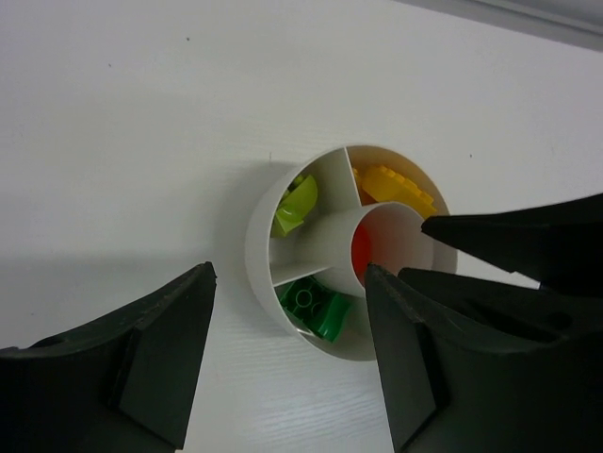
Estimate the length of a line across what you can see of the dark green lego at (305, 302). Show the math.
Real size ~ 5.2 cm
Edge pixels: (281, 290), (344, 323)
Size in the image = sqrt((344 - 281)**2 + (323 - 290)**2) = 71 px
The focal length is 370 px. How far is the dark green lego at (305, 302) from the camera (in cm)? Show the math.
Distance = focal length * real size / size in the image = 370 * 5.2 / 71 = 27.1 cm
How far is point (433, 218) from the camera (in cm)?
22.2
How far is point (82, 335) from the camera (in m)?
0.078
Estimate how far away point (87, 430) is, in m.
0.066
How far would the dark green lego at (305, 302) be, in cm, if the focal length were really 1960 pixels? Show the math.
Distance = focal length * real size / size in the image = 1960 * 5.2 / 71 = 143.5 cm
